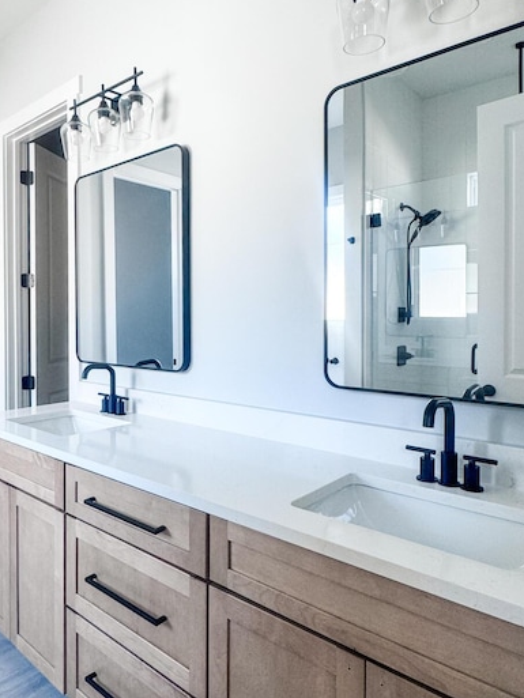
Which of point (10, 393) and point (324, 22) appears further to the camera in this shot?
point (10, 393)

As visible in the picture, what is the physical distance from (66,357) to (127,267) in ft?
5.63

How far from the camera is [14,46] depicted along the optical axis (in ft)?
10.3

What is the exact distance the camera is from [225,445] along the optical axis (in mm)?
1696

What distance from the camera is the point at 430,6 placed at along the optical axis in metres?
1.46

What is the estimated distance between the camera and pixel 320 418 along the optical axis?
5.44ft

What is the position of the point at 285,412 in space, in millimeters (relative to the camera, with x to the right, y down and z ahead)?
(69, 209, 1750)

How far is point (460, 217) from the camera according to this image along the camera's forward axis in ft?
4.66

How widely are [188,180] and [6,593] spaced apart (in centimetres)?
164

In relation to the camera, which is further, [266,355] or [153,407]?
[153,407]

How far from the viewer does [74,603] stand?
155cm

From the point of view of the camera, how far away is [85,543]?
1.52m

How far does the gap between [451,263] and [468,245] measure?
55mm

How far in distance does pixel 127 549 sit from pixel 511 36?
1.52 m

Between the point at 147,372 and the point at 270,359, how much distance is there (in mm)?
651

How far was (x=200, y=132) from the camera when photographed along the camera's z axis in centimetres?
206

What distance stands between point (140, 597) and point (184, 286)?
1140 millimetres

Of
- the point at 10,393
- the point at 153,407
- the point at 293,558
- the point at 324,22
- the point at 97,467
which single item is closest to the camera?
the point at 293,558

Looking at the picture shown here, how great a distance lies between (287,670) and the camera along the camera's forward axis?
1.01m

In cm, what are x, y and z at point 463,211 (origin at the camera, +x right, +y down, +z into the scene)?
(48, -32, 142)

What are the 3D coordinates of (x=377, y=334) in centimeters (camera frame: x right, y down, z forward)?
(31, -3, 156)

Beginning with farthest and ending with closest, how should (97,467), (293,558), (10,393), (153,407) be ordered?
(10,393) → (153,407) → (97,467) → (293,558)
